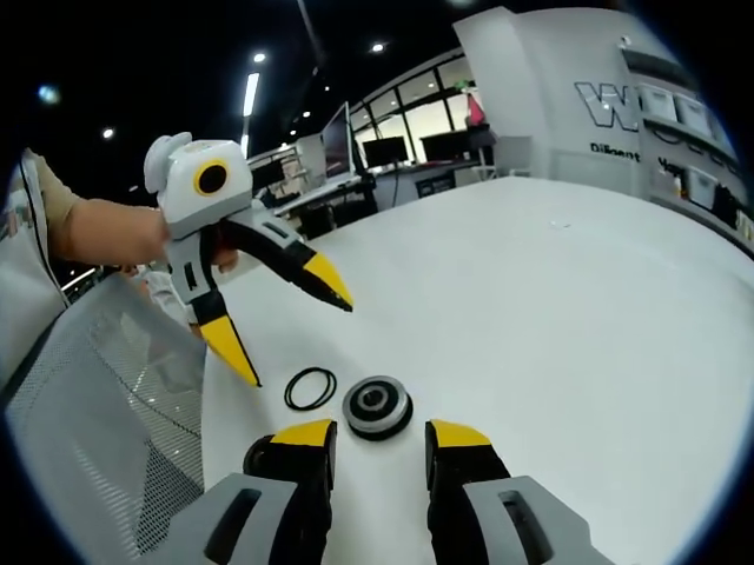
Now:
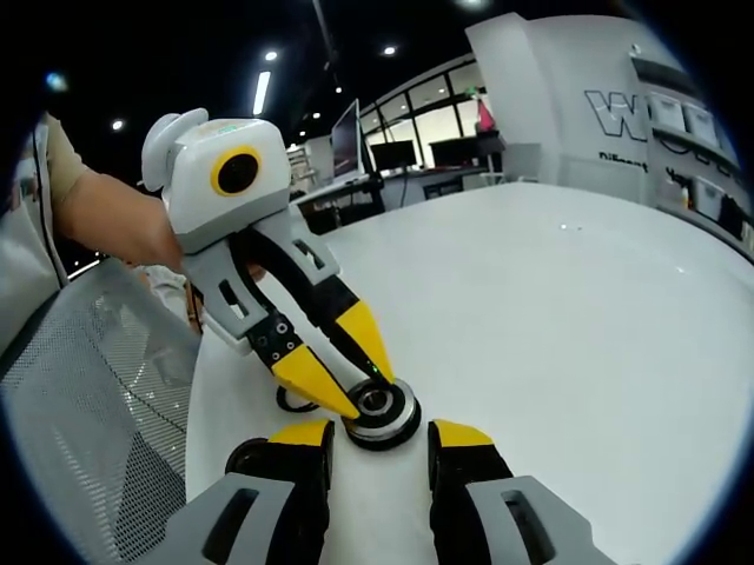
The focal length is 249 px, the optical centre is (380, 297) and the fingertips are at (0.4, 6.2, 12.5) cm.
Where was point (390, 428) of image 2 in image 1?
[386, 421]
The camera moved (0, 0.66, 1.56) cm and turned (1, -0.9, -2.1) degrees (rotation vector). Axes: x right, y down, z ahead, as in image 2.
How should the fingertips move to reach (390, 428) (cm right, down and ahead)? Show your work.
In image 1: (386, 421)
Lens distortion: small
Without the rotation = (386, 421) rotated by (-1, 0.9, 2.1) degrees = (385, 427)
Disparity in x = 385 − 390 = -5 px, too small to triangulate
Depth by eye ≈ 11.3 cm
Right of the camera ≈ 0.5 cm
Down from the camera ≈ 6.6 cm
Offset = (right, down, depth) − fingertips = (0.5, 6.6, 11.3) − (0.4, 6.2, 12.5) = (0.1, 0.4, -1.2) cm
Would the fingertips close on that exact spot? yes
